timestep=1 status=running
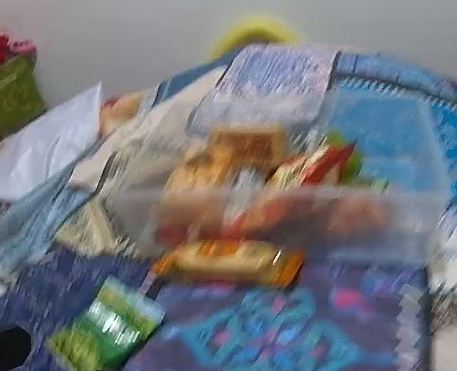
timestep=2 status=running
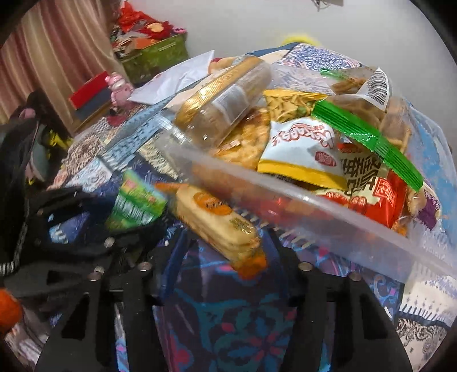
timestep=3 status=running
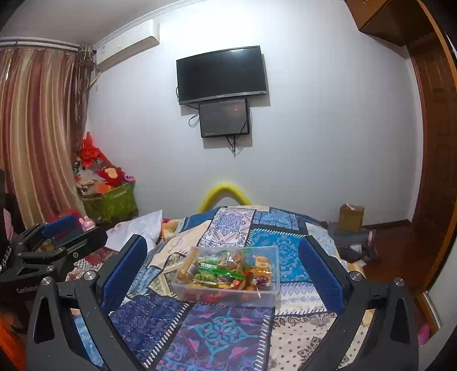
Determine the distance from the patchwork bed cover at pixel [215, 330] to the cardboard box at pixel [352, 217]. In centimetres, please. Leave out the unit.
127.6
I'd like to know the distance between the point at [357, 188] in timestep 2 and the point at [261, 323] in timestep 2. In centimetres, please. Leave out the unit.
10.9
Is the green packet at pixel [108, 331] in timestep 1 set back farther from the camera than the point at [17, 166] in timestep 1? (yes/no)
no
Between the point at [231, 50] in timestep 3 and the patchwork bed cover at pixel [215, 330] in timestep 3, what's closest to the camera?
patchwork bed cover at pixel [215, 330] in timestep 3
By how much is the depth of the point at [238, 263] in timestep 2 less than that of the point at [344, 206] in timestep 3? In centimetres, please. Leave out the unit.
108.5
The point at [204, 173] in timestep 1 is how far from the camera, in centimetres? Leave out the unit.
33.4
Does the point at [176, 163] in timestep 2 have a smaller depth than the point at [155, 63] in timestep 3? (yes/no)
yes
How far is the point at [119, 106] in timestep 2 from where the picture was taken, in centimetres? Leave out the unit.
74.5
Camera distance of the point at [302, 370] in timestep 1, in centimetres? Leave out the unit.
21.7
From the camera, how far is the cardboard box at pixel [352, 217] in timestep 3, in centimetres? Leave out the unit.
112.8
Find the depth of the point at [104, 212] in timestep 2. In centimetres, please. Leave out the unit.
14.3
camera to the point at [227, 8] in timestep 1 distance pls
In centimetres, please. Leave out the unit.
135.9
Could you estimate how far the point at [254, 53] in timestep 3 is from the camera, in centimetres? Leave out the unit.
114.2
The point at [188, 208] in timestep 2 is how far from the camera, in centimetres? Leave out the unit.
12.9
